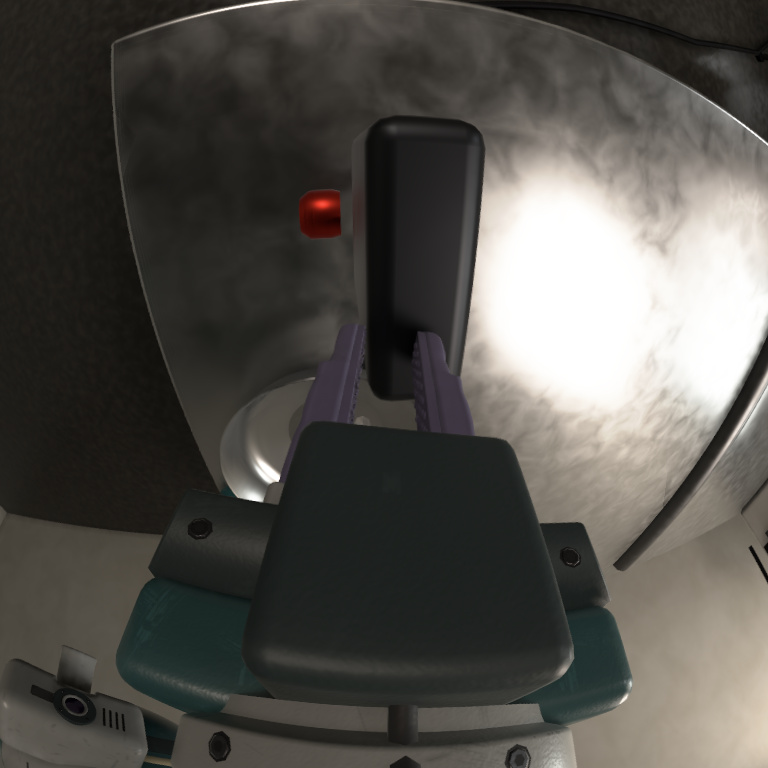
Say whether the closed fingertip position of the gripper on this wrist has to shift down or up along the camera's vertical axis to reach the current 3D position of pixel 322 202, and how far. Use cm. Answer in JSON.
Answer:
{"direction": "up", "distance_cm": 12.8}

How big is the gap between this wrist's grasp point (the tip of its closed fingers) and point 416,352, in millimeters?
18

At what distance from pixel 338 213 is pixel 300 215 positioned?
3.1 cm

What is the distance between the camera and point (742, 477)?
1.06 m

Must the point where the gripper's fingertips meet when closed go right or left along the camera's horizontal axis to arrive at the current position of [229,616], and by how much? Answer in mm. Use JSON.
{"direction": "left", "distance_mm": 25}

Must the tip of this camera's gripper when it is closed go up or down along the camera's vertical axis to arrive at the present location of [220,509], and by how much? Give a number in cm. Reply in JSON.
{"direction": "down", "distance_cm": 4.1}

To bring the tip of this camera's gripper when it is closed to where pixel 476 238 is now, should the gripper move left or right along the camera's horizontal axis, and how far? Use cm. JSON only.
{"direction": "right", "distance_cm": 3.7}

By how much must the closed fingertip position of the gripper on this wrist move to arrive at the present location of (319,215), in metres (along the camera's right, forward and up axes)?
(-0.054, 0.103, 0.117)

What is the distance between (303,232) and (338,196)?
0.139ft

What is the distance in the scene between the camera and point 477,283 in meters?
0.44

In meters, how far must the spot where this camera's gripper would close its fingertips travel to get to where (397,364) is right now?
0.01

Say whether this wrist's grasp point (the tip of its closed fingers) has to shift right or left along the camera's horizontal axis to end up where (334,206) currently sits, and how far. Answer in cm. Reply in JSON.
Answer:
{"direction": "left", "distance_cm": 4.2}

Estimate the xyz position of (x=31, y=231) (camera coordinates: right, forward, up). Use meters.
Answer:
(-1.481, 0.935, 0.641)

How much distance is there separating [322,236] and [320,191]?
0.04m

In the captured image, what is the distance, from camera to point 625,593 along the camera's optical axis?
1.82 meters

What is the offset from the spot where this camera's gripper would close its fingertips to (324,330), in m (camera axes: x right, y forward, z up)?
(-0.078, 0.288, 0.049)

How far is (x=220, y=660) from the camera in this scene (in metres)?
0.04

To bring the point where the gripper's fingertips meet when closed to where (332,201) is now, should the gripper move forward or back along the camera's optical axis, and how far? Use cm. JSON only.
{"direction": "forward", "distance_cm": 10.1}

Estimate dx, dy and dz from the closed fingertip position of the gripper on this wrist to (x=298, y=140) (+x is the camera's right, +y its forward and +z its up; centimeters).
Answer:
(-9.2, 15.0, 23.5)

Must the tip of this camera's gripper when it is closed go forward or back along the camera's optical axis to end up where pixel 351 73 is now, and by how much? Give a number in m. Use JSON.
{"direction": "forward", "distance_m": 0.112}
